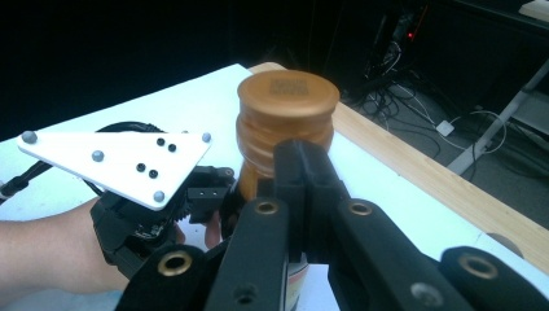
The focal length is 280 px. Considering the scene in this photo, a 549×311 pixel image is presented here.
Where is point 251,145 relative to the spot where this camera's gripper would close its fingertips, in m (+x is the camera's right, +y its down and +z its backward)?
(-0.018, -0.010, -0.003)

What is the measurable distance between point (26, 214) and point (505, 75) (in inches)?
68.99

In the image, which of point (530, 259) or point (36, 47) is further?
point (36, 47)

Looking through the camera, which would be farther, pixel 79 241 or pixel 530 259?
pixel 530 259

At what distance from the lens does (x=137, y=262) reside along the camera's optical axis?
0.476ft

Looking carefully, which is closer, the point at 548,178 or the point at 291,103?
the point at 291,103

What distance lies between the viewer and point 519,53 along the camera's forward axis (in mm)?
1240

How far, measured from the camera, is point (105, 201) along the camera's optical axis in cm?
14.7

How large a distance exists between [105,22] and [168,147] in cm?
83.3

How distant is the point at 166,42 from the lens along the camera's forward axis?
946 millimetres

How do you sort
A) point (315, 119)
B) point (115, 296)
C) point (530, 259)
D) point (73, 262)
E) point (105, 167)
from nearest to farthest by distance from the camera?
1. point (315, 119)
2. point (105, 167)
3. point (73, 262)
4. point (115, 296)
5. point (530, 259)

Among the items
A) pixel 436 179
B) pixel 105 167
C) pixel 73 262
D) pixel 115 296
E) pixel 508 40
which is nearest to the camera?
pixel 105 167

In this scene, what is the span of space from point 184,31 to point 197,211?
943mm

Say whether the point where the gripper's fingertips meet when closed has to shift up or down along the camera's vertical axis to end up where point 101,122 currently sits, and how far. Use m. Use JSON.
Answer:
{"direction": "up", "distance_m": 0.058}

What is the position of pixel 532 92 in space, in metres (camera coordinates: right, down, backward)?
(1.153, -0.278, -1.246)

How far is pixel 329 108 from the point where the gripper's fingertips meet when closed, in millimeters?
29

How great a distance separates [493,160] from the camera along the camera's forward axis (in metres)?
1.47

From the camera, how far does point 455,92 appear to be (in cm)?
157.9

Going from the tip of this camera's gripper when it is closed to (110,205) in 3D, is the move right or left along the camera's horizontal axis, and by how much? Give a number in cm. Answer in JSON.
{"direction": "left", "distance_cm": 9.4}

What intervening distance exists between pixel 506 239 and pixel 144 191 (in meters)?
0.45

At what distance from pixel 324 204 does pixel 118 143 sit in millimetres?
112

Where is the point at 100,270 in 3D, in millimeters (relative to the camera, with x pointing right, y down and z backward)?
(-101, 67, -163)

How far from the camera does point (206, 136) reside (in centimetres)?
16.5

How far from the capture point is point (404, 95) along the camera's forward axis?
1857mm

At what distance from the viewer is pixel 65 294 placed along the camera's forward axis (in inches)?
10.54

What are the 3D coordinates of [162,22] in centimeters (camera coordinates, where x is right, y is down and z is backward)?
(-35.8, -42.5, -89.9)

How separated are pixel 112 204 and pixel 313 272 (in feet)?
0.74
